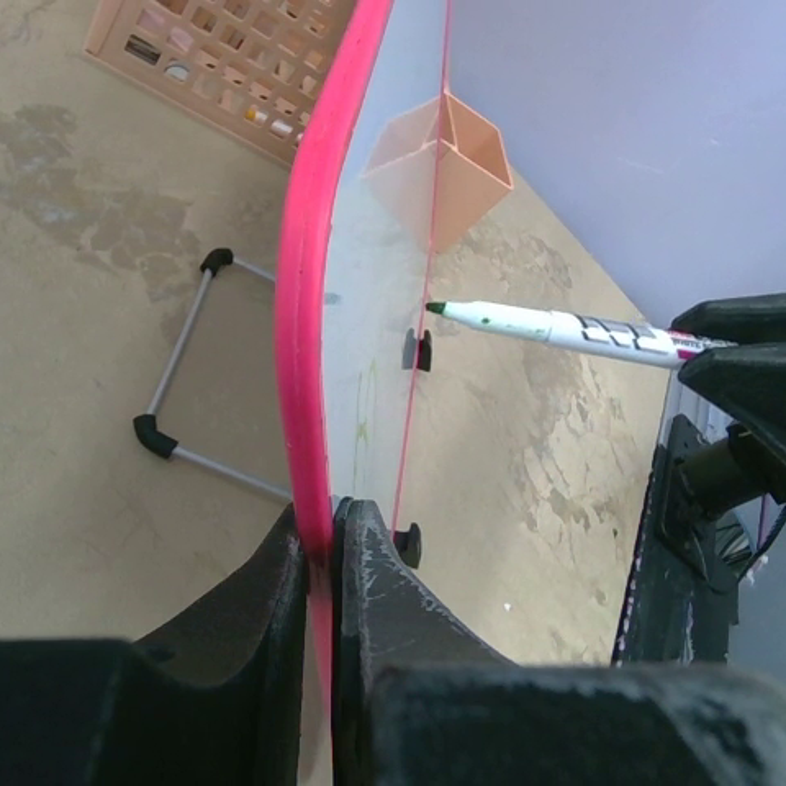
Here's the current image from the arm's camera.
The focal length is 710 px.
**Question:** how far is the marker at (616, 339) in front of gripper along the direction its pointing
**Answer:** ~6 cm

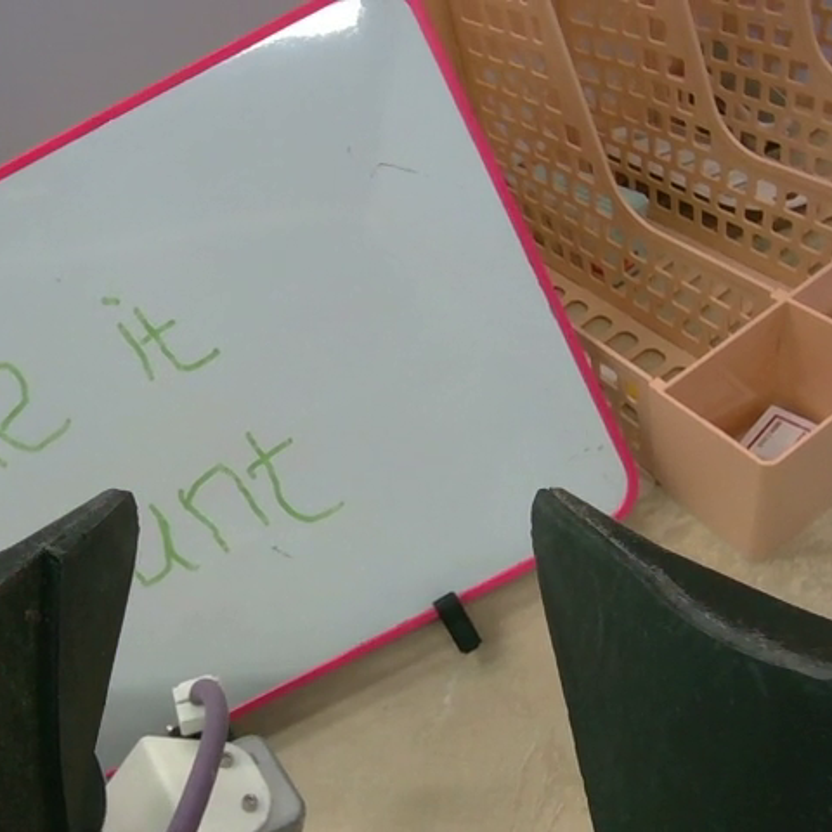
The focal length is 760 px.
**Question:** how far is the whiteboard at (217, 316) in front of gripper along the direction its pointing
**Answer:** ~19 cm

